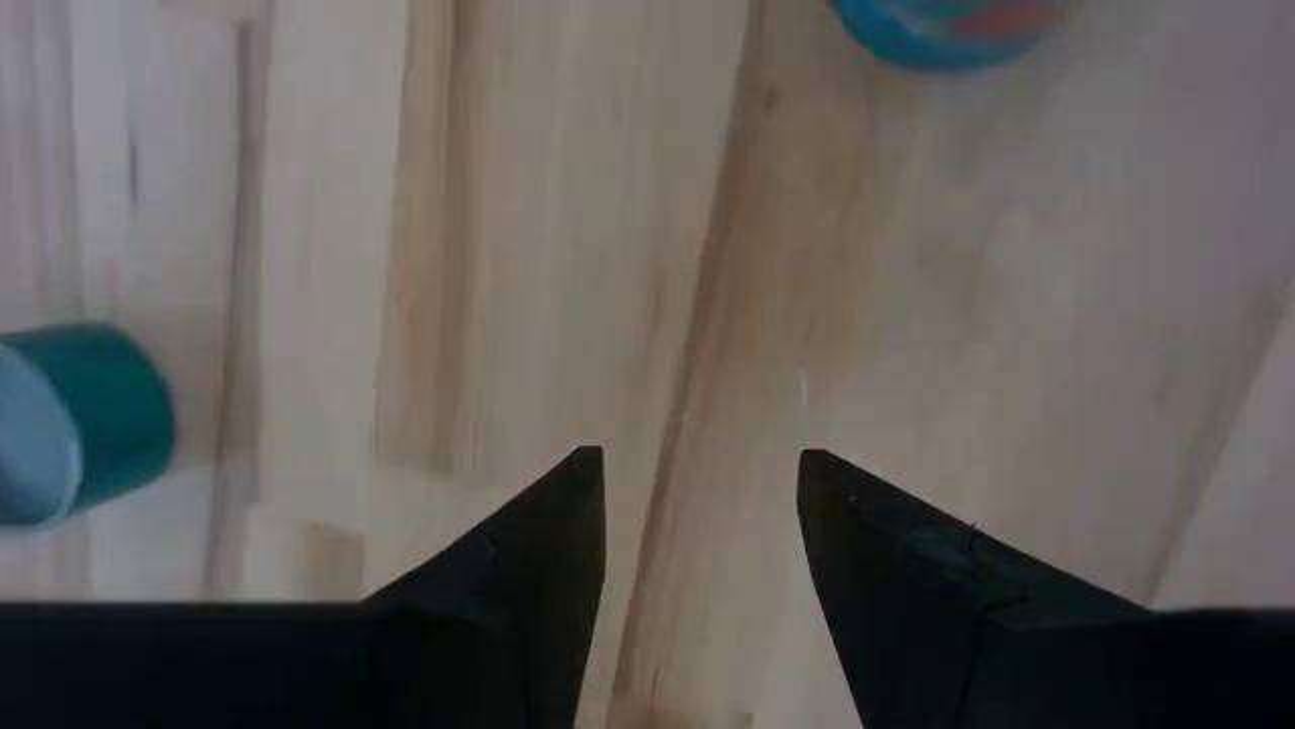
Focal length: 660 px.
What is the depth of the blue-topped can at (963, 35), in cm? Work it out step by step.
Real size ~ 4.3 cm
Edges: (854, 35), (1043, 35)
Apparent size = 1043 - 854 = 189 px
Distance = focal length * real size / apparent size = 660 * 4.3 / 189 = 15.0 cm
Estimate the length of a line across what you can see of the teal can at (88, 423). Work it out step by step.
Real size ~ 6.1 cm
Edges: (88, 325), (88, 507)
Apparent size = 507 - 325 = 182 px
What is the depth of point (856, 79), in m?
0.163
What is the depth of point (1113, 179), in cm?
15.8
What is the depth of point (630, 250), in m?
0.184
